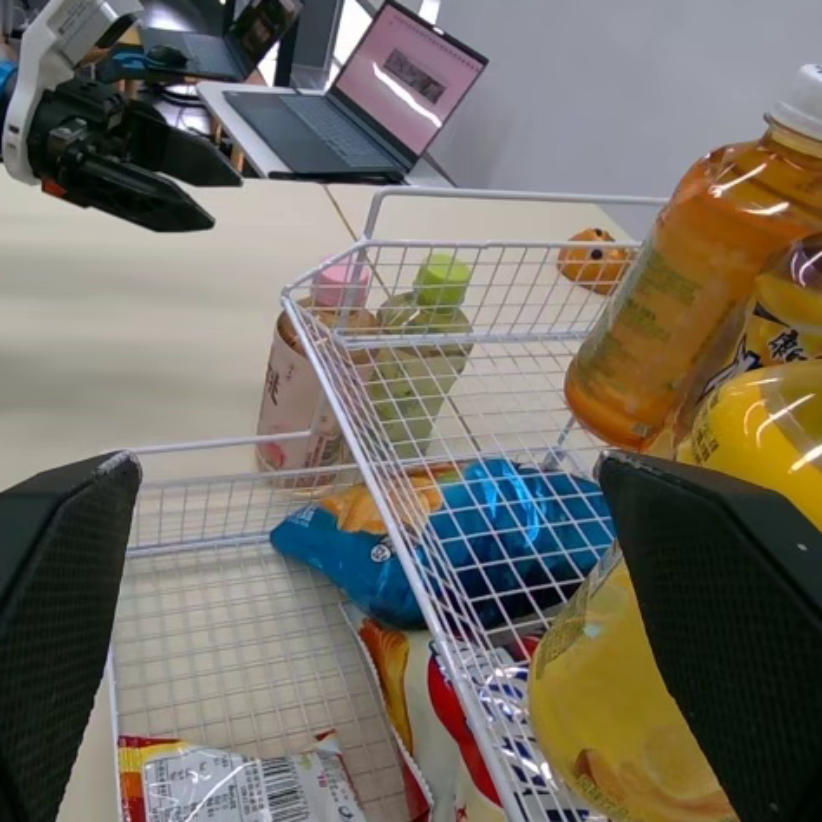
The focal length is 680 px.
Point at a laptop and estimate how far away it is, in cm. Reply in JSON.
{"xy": [406, 77], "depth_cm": 104.6}
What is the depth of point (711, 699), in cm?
7.6
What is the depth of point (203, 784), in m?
0.251
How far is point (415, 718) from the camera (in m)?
0.279
